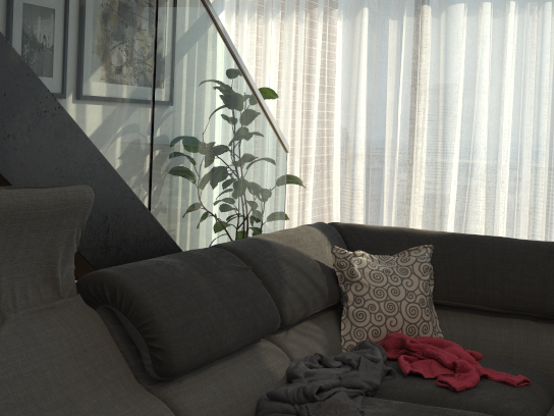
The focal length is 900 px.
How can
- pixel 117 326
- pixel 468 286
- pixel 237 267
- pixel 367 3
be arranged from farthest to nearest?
1. pixel 367 3
2. pixel 468 286
3. pixel 237 267
4. pixel 117 326

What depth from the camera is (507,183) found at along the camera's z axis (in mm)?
4821

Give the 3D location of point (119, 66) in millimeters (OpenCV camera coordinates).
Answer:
(-458, -410, 2592)

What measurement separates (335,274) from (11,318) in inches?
58.0

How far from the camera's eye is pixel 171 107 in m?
2.88

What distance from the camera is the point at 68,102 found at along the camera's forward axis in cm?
239

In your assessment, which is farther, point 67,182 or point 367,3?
point 367,3

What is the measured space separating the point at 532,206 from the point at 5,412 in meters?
3.59

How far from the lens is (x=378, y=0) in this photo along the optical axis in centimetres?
509

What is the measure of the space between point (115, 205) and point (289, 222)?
2.91 metres

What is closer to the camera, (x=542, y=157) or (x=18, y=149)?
(x=18, y=149)

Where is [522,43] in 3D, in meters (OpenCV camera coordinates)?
(1.29, -0.86, 4.74)

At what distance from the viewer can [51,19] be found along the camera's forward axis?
2295 millimetres

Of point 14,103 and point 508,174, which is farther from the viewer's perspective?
point 508,174

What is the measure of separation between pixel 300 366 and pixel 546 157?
2.52 metres

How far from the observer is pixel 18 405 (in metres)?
1.84

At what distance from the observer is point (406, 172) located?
199 inches

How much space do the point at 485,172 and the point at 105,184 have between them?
2927mm

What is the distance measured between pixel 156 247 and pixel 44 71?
716 millimetres

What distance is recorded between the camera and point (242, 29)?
17.6 feet

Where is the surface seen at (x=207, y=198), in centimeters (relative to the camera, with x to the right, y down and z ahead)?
(-24, -3, 314)

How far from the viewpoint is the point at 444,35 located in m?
4.96

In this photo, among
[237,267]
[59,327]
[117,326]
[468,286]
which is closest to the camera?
[59,327]
